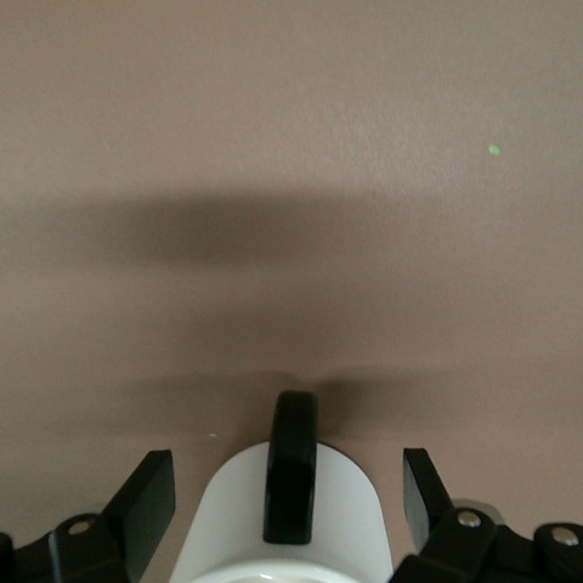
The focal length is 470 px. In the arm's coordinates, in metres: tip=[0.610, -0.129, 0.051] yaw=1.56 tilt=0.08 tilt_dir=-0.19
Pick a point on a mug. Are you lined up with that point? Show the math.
Mug: at (231, 522)
Spot straight below the gripper: (287, 464)
Offset right in the picture ≈ -0.022 m
Offset up in the picture ≈ -0.025 m
Picture right, in the arm's axes = (cos(yaw), sin(yaw)) = (cos(1.56), sin(1.56)) = (0.011, 1.000)
Picture up, in the arm's axes = (-sin(yaw), cos(yaw)) = (-1.000, 0.011)
Move = offset right × picture right + offset up × picture up = -0.022 × (0.011, 1.000) + (-0.025) × (-1.000, 0.011) = (0.025, -0.022) m
Target = tip + move = (0.610, -0.129) + (0.025, -0.022) = (0.635, -0.151) m
Length of the move = √(0.025² + (-0.022)²) = 0.033 m
Lined up (within 0.02 m)? 0.033 ≥ 0.02, so no
